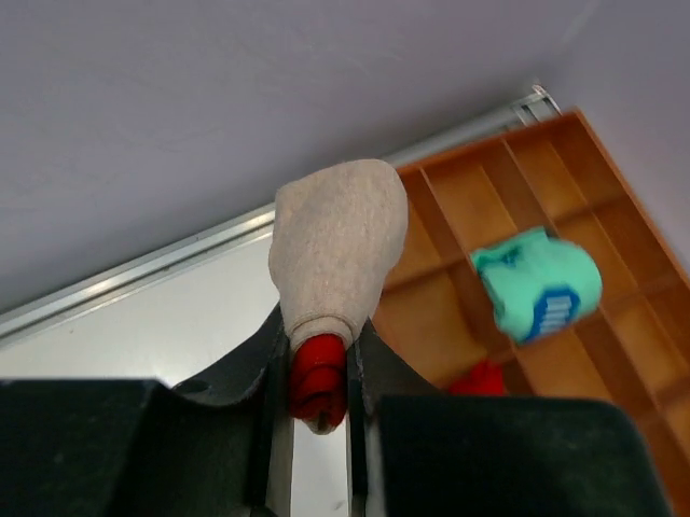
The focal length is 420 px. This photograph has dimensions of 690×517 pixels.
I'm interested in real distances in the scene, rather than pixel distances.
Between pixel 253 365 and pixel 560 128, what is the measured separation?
0.412 meters

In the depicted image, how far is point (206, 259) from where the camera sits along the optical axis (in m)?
0.364

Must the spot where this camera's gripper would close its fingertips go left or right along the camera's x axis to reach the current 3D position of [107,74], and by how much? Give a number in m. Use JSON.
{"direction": "left", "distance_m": 0.113}

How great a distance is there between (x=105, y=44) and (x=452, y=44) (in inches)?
9.28

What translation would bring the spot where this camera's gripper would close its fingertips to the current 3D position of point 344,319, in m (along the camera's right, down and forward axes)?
(0.006, -0.003, -0.044)

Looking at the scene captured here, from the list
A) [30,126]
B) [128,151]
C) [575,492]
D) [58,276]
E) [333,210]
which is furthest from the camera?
[58,276]

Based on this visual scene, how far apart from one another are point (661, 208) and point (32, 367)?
0.564m

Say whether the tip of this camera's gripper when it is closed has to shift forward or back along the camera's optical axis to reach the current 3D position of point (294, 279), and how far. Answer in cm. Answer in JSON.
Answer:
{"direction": "back", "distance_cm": 3.6}

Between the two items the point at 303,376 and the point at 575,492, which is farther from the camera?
the point at 303,376

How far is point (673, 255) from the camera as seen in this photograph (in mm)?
357

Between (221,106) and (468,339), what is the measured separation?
25.6 cm

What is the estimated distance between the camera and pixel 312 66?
26.9 centimetres

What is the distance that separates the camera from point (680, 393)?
360 mm

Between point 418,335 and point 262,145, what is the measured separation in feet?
0.637

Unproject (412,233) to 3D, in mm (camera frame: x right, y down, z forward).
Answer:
(62, -25, 382)

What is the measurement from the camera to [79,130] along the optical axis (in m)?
0.232

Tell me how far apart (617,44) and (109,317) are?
1.626 ft

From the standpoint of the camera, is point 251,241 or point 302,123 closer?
point 302,123

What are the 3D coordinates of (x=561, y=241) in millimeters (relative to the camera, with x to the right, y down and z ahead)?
(178, -16, 344)

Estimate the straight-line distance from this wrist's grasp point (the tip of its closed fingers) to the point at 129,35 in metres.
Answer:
0.163

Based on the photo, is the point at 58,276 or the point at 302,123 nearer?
the point at 302,123

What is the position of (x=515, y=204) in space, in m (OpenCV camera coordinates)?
(0.158, -0.052, 0.385)

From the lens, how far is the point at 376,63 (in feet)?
0.965

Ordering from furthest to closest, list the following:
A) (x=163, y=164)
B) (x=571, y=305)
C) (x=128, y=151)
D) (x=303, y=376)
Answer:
(x=571, y=305) > (x=163, y=164) > (x=128, y=151) > (x=303, y=376)

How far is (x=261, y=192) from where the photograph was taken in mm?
380

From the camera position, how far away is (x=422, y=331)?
0.346m

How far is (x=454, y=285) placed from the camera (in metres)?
0.359
